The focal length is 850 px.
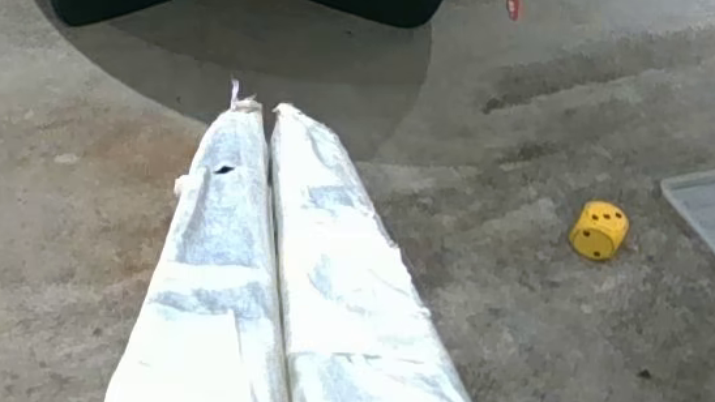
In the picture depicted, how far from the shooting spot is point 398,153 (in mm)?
1102

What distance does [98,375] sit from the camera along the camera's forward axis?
0.793 metres

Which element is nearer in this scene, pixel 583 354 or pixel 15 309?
pixel 15 309

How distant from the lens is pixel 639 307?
101.2 centimetres

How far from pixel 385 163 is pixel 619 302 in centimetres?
30.6

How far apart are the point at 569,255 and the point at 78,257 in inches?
22.20

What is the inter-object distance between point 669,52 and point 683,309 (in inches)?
20.24

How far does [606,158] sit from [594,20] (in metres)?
0.331

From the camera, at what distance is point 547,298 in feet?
3.257

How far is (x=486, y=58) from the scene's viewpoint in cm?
128.3

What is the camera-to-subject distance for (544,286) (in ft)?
3.294

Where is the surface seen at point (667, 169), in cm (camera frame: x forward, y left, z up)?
(119.1, -38.9, 4.2)

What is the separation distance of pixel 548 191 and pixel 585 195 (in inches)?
1.83

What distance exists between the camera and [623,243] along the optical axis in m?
1.076

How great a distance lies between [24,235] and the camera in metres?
0.883

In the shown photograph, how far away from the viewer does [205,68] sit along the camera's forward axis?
1.137 metres

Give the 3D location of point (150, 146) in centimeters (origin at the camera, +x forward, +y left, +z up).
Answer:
(101.5, 25.7, 6.6)

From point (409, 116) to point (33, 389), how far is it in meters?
0.613

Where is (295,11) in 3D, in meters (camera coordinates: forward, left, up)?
(1.274, 0.098, 0.287)
